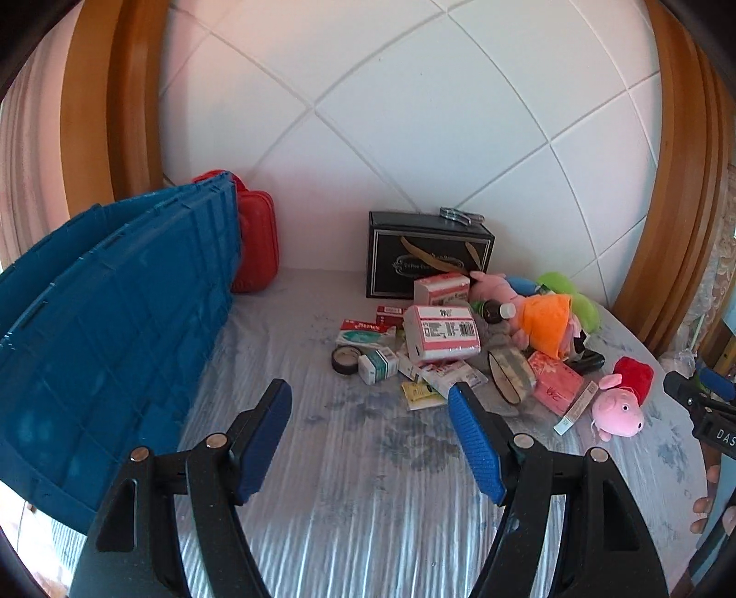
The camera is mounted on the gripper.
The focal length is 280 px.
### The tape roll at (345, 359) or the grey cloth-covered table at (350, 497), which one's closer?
the grey cloth-covered table

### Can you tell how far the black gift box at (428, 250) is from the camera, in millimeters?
580 millimeters

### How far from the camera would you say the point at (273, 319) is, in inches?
22.6 inches

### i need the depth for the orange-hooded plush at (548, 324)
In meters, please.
0.424 meters

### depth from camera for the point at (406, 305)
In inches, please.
25.1 inches

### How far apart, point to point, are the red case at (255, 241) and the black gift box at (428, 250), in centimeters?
37.0 centimeters

